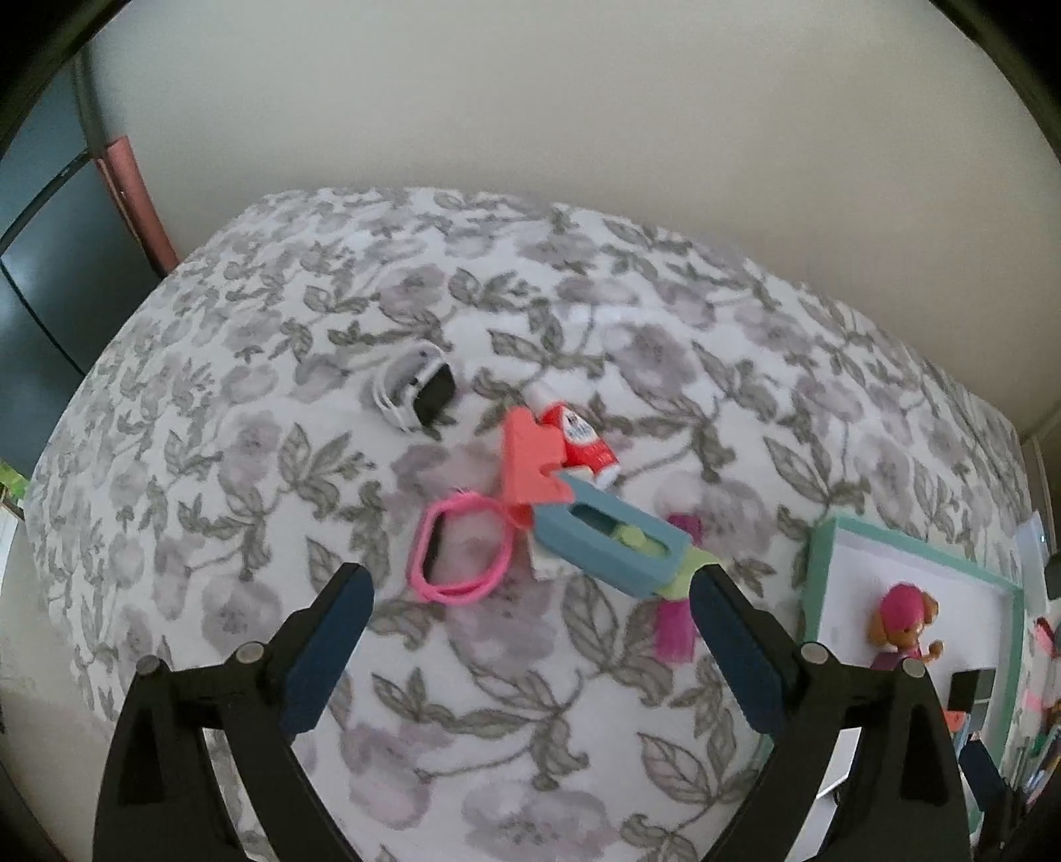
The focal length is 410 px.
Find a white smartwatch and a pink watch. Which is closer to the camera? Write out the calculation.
White smartwatch: pixel (414, 387), depth ≈ 23.2 cm
Pink watch: pixel (469, 591), depth ≈ 19.3 cm
Compare the depths: 19.3 < 23.2
Closer to the camera: pink watch
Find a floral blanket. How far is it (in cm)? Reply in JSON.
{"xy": [223, 456], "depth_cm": 24.7}
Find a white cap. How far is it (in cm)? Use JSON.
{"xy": [539, 396], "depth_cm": 26.0}
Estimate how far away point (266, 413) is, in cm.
26.5
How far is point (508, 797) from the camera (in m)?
0.15
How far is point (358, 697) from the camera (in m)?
0.17
